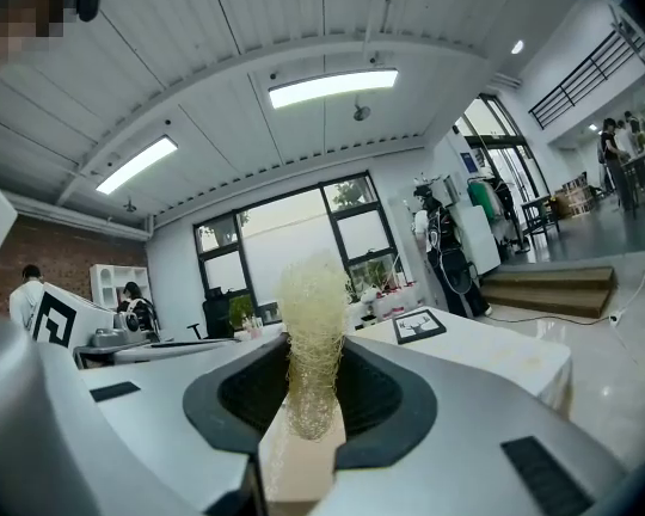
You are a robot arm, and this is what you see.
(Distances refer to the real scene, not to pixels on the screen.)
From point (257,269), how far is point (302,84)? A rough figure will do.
approximately 2.7 m
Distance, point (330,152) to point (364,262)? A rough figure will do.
approximately 2.0 m
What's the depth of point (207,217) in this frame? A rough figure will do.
approximately 3.0 m
